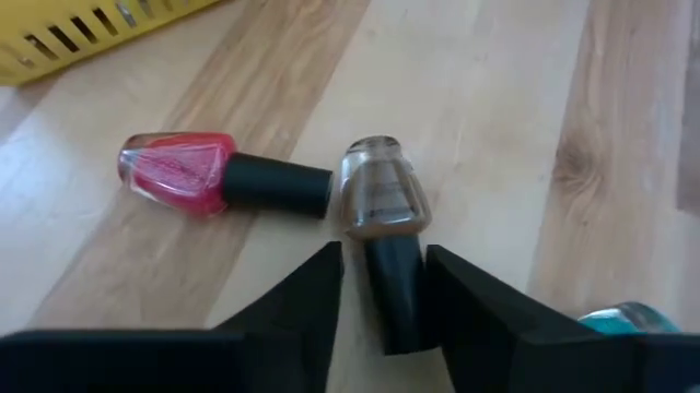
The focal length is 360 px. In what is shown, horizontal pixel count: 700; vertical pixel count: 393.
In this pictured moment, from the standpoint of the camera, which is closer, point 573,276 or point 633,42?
point 573,276

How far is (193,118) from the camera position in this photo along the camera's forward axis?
123 mm

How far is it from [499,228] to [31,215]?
14.8 cm

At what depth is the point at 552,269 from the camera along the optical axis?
0.111 m

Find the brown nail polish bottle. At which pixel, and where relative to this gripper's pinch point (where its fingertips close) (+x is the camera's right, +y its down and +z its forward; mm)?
(380, 199), offset (-2, -18, -8)

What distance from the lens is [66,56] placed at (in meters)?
0.124

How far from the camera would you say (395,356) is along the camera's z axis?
102mm

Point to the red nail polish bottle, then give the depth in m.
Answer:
(177, 173), 0.102 m

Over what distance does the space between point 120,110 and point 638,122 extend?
0.613 ft

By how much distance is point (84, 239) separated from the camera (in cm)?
10.8

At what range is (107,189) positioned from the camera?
4.46 inches

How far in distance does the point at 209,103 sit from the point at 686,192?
0.555ft

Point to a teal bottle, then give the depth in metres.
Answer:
[626, 320], 0.097 metres

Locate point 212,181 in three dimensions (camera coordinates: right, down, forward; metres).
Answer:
(-0.039, -0.005, 0.102)

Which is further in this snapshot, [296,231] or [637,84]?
[637,84]

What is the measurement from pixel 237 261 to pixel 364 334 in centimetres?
4.4

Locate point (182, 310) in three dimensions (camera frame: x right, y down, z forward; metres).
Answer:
(-0.049, 0.033, 0.103)

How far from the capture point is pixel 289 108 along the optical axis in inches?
4.95

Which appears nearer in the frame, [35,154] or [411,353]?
[411,353]

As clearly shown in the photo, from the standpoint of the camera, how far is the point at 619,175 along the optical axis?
122mm
